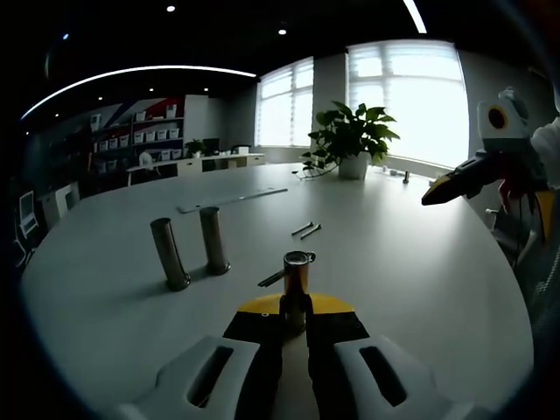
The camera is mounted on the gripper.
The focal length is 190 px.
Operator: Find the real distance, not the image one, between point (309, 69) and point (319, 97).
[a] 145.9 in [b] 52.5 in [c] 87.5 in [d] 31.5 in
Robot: d
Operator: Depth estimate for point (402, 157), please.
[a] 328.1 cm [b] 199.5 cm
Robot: b
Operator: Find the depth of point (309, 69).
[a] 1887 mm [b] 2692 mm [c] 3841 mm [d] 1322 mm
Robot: b
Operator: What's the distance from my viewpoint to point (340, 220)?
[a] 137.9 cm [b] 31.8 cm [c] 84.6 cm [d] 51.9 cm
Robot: b
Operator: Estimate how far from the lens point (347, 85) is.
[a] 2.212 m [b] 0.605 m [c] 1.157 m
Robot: a
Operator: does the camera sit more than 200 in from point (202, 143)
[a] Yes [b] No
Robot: b
